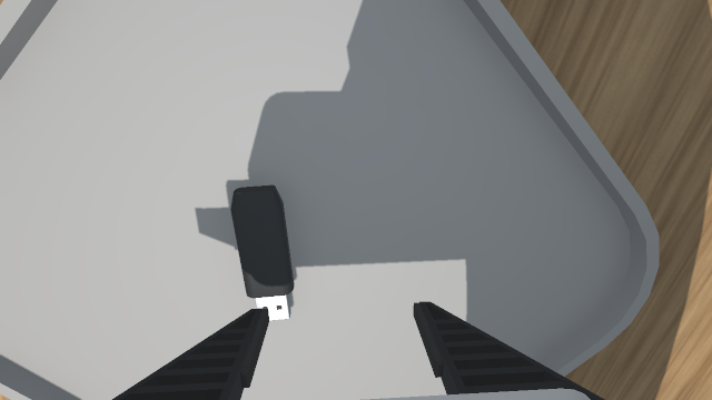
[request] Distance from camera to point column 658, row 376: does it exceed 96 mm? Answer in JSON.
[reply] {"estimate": true}
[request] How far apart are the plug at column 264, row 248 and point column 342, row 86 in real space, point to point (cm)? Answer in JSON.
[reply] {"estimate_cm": 6.2}
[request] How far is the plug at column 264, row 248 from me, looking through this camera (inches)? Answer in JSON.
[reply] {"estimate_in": 4.7}
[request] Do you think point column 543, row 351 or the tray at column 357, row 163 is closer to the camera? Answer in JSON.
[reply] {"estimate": "tray at column 357, row 163"}
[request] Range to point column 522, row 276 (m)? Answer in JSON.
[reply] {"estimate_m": 0.141}
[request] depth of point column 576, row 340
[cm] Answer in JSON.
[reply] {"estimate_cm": 15.2}
